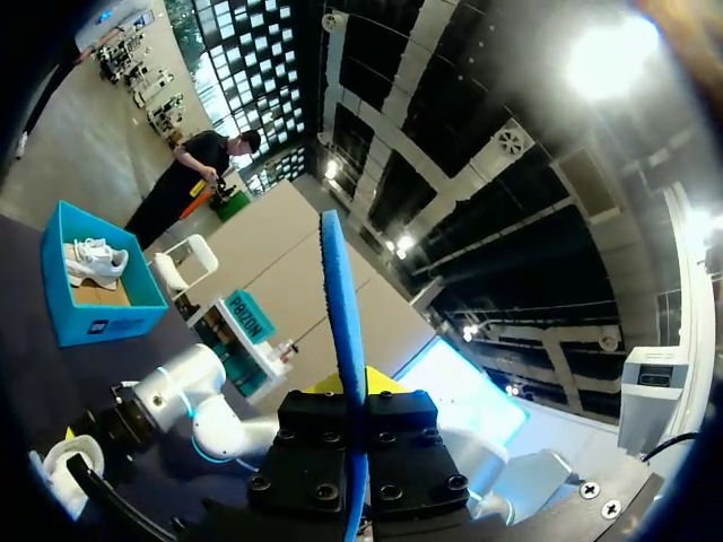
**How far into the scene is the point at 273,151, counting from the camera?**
Its depth is about 649.9 centimetres.

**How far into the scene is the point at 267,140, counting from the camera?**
Its depth is about 595.6 centimetres.

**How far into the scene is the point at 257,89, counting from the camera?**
Its depth is about 439.1 centimetres.

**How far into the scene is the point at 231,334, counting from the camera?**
Its depth is about 154.6 centimetres.

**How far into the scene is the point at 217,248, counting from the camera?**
Its depth is about 220.1 centimetres.

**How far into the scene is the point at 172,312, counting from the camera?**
Its depth is about 74.5 centimetres.

